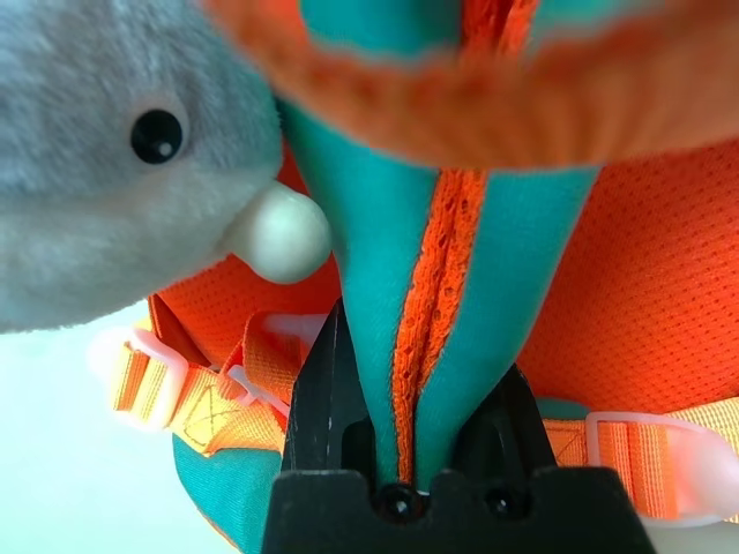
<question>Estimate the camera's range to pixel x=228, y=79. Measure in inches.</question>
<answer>2.4 in</answer>
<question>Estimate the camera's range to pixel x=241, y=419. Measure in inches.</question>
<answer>4.9 in</answer>
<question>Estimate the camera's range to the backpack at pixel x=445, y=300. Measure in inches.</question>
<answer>2.7 in</answer>
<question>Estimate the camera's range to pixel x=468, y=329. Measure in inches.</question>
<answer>2.7 in</answer>
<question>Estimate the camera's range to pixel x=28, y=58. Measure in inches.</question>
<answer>1.9 in</answer>
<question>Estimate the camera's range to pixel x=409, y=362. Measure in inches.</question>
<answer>2.9 in</answer>
